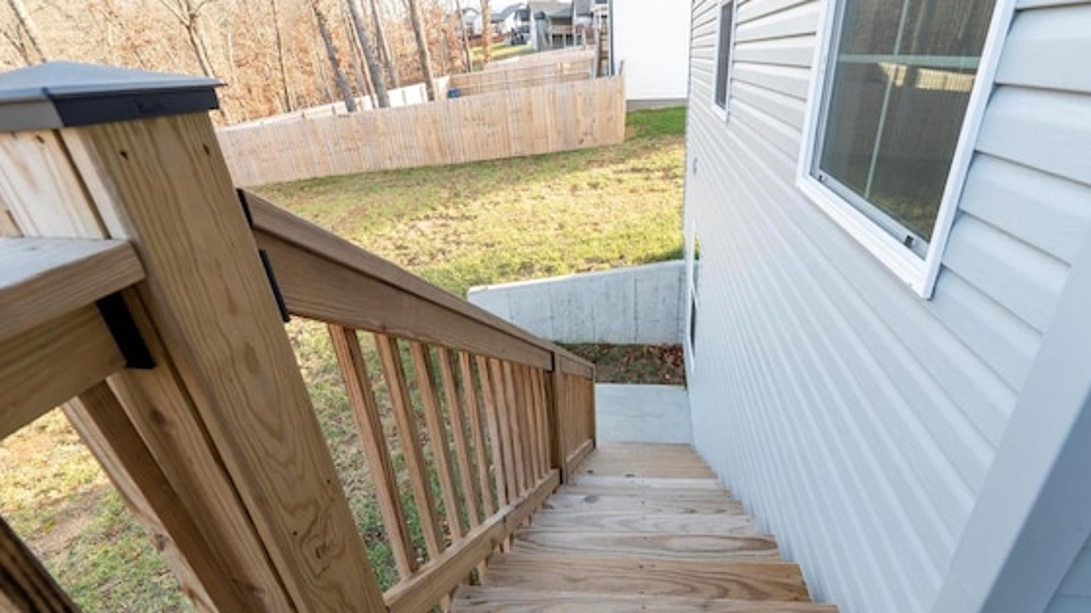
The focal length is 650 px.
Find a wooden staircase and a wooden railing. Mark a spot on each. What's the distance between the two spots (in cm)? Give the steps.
Wooden staircase: at (641, 612), depth ≈ 151.7 cm
Wooden railing: at (438, 405), depth ≈ 161.4 cm
Offset across the image ≈ 67.9 cm
Depth offset = 161.4 − 151.7 = 9.7 cm
Total distance = √(offset across the image² + depth offset²) = √(67.9² + 9.7²) = 68.6 cm
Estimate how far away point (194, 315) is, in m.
0.927
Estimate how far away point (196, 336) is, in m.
0.930
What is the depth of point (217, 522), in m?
0.992
